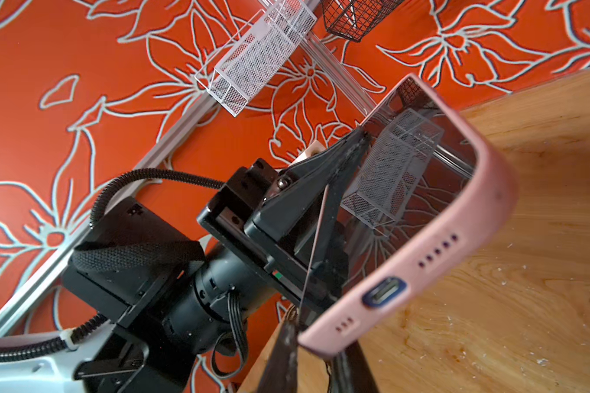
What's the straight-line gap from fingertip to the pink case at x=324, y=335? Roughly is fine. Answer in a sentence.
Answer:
The gap is 14 millimetres.
